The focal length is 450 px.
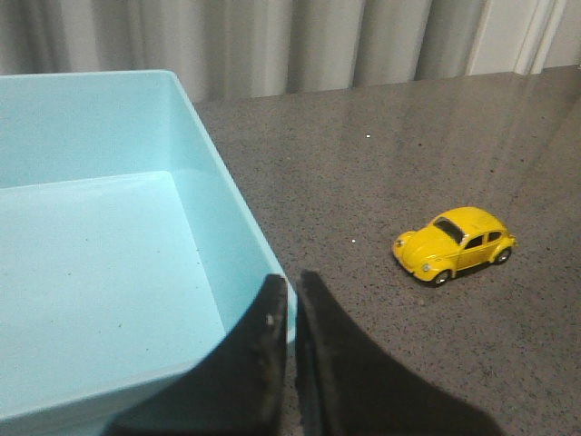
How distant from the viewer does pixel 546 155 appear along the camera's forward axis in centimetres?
59.9

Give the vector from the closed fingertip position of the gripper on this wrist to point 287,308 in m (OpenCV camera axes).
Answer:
(0.000, -0.011, -0.025)

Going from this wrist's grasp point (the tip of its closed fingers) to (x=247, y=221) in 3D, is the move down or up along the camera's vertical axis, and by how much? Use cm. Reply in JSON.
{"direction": "up", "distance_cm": 2.2}

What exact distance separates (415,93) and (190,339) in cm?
61.2

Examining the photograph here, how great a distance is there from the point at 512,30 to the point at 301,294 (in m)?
0.86

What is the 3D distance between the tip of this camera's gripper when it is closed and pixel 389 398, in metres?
0.06

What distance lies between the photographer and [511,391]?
0.28m

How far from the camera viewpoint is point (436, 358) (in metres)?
0.30

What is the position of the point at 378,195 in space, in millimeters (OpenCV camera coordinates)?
(91, -4, 467)

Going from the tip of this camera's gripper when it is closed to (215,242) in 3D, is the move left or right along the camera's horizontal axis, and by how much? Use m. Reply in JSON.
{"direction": "left", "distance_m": 0.049}

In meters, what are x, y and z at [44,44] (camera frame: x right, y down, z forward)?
(-0.289, -0.182, 0.530)

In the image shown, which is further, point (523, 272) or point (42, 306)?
point (523, 272)

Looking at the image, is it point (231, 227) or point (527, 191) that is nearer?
point (231, 227)

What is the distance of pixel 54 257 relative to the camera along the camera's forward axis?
0.33m

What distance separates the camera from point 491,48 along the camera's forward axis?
2.640 ft

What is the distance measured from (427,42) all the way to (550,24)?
234mm

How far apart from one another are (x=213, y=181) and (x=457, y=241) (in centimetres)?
19.2

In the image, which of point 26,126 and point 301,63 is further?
point 301,63

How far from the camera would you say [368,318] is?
32.2 cm

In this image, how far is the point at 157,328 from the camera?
0.29 metres

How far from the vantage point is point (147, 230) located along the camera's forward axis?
0.37 meters

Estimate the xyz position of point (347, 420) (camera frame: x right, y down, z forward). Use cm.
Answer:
(0.7, 2.7, 5.5)

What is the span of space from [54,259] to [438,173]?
40.1cm

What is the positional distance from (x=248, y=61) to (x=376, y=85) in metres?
0.24

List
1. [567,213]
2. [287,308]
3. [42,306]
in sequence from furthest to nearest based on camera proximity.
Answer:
[567,213] → [42,306] → [287,308]

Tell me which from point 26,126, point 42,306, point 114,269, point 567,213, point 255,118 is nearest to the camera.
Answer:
point 42,306

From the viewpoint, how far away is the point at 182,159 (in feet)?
1.21
